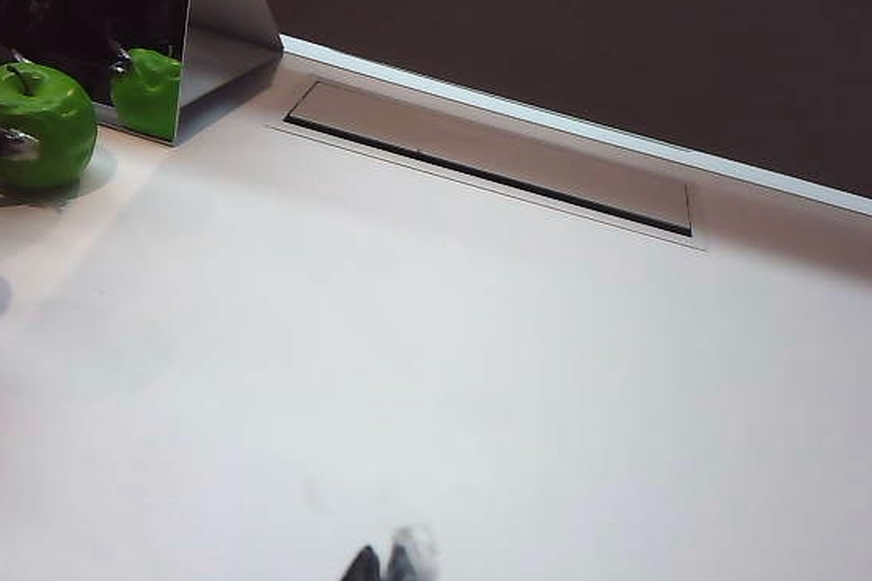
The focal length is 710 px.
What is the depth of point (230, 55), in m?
0.676
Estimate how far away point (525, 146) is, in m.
0.692
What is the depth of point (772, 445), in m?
0.451
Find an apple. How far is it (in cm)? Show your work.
Position in the image: (33, 99)
Edges: (6, 64), (61, 184)
Size in the image = √((61 - 6)² + (184 - 64)²) = 132 px
Actual size ≈ 8.3 cm
Distance = focal length × actual size / size in the image = 710 × 8.3 / 132 = 44.6 cm
